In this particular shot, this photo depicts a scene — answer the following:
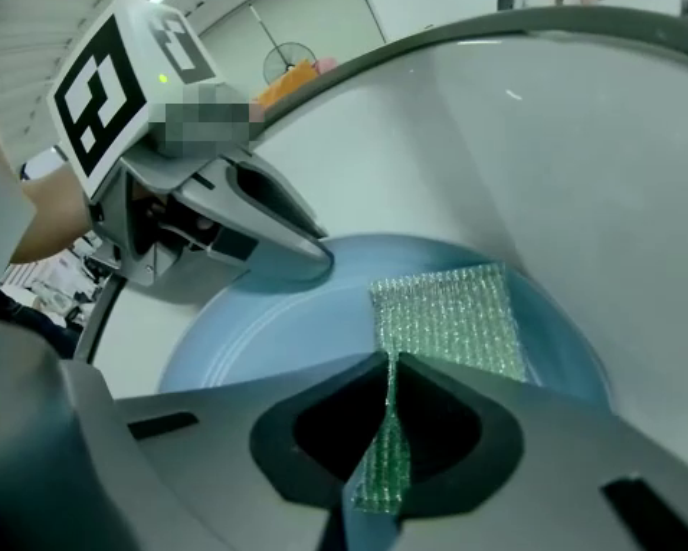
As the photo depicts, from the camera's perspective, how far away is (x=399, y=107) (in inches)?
5.56

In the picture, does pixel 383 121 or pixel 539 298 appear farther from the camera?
pixel 383 121

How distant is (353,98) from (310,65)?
1.360 meters

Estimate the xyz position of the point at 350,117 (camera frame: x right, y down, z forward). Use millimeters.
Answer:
(0, -138, 163)

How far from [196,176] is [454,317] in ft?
0.544

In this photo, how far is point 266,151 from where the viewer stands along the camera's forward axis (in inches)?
7.36

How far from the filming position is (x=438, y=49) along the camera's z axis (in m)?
0.092

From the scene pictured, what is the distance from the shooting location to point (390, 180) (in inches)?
5.84

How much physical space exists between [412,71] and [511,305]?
0.604ft

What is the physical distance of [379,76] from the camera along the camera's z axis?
0.140 m

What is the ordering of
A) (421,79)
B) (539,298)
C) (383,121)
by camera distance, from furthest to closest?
(383,121) > (421,79) > (539,298)

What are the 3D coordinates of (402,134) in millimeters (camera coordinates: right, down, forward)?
(42, -110, 143)

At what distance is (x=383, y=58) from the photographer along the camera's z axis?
0.424ft

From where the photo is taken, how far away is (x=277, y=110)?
6.78 inches

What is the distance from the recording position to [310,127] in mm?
174

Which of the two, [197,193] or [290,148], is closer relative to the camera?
[197,193]

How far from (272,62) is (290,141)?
12.734 ft

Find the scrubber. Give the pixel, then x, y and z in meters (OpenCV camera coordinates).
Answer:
(451, 317), at (0.058, 0.025, 0.111)

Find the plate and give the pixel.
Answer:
(254, 340)
